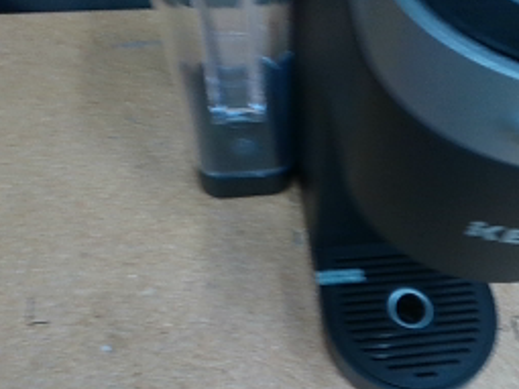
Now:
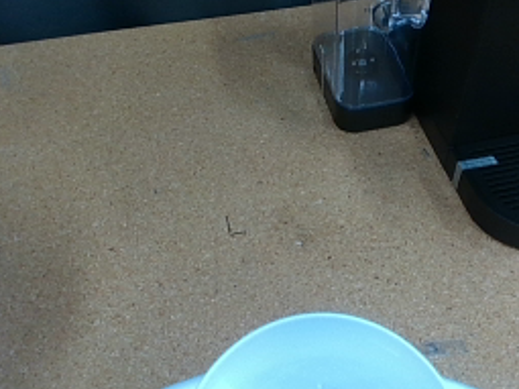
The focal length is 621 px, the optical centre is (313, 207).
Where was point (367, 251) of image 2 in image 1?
[186, 371]
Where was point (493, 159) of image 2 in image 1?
[360, 274]
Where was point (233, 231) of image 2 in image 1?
[33, 319]
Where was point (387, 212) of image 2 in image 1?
[227, 318]
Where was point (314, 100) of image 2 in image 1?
[183, 145]
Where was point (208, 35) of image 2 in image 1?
[81, 36]
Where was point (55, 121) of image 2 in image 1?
out of view
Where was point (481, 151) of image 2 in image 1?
[349, 260]
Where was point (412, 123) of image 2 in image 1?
[291, 193]
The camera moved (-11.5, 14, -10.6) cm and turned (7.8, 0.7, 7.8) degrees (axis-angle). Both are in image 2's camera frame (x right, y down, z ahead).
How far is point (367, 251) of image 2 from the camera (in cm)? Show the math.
Match in image 1: (186, 371)
Lens distortion: small
Without the rotation = (186, 371) rotated by (-7.8, -0.7, -7.8) degrees = (202, 483)
Disparity in y = 483 - 251 = 232 px
Pixels from centre = 483 - 207 = 276 px
Depth = (focal length * move down - pixels from centre * move ahead) / disparity = (621 * 14 - 276 * (-10.6)) / 232 = (8694 - (-2925.6)) / 232 = 11619.6 / 232 = 50.1 cm
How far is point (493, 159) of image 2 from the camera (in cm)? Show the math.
Match in image 1: (360, 274)
Lens distortion: small
Without the rotation = (360, 274) rotated by (-7.8, -0.7, -7.8) degrees = (368, 354)
Disparity in y = 354 - 159 = 195 px
Pixels from centre = 354 - 207 = 147 px
Depth = (focal length * move down - pixels from centre * move ahead) / disparity = (621 * 14 - 147 * (-10.6)) / 195 = (8694 - (-1558.2)) / 195 = 10252.2 / 195 = 52.6 cm
